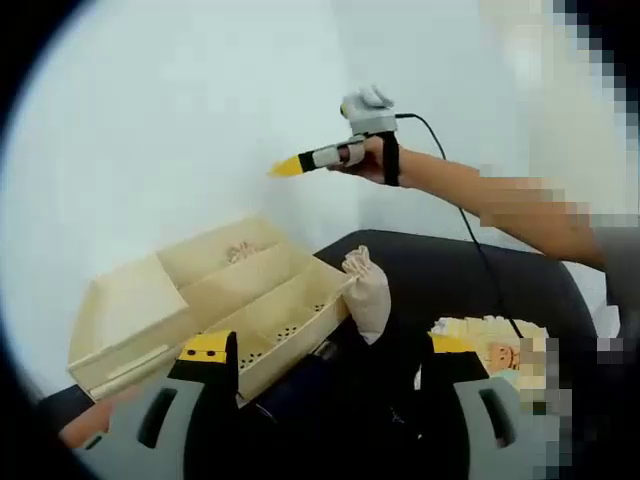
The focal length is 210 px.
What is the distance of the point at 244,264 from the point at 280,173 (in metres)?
0.147

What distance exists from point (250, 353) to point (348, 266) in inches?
6.97

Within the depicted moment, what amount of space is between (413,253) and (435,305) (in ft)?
0.676

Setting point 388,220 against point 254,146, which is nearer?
point 254,146

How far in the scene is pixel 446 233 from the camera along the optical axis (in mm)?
551

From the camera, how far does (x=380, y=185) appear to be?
63.0 centimetres

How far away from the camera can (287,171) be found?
284mm

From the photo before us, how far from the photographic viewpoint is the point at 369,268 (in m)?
0.260

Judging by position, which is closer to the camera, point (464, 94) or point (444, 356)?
point (444, 356)

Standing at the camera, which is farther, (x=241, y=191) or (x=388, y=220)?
(x=388, y=220)

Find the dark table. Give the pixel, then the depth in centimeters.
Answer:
(481, 270), 36.1 centimeters

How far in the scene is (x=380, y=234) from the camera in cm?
64.1

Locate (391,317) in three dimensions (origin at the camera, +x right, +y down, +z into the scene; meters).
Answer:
(0.102, 0.116, 0.294)

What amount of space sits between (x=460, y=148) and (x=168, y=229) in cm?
67.8

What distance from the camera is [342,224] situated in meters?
0.649

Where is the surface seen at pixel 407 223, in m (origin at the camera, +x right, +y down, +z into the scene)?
(0.258, -0.053, 0.621)

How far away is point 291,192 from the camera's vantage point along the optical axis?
0.477 metres

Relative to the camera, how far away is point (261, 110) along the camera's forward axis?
0.369 m
